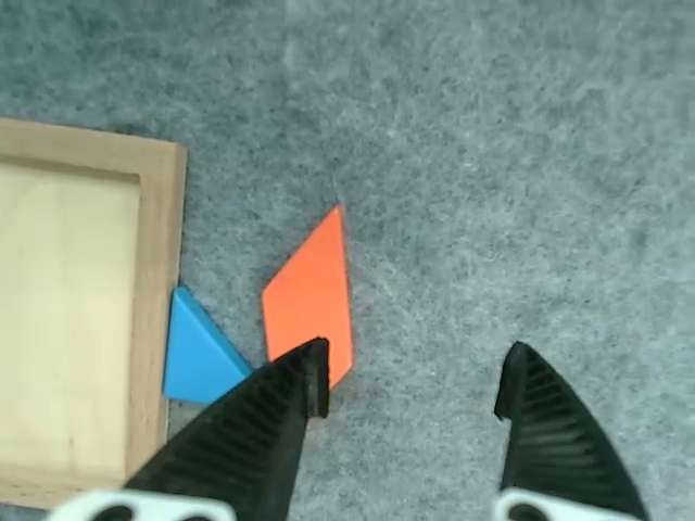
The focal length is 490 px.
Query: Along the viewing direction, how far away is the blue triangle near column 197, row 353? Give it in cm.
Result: 15.0 cm
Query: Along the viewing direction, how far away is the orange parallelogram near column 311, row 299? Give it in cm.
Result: 14.7 cm
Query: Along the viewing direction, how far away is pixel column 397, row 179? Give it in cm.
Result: 14.8 cm
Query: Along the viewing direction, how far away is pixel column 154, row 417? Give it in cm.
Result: 15.4 cm
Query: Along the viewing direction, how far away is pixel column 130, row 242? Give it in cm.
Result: 15.0 cm
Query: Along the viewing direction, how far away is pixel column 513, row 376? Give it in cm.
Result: 11.0 cm
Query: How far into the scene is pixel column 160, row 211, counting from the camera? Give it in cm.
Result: 14.2 cm
